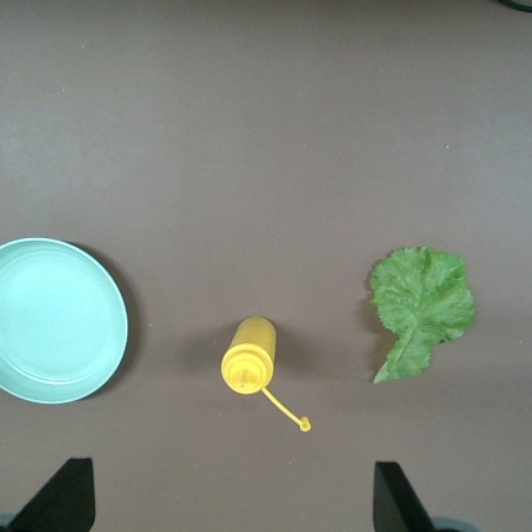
the yellow squeeze bottle at <248, 361> or the leaf at <423, 301> closer to fingers
Answer:
yellow squeeze bottle
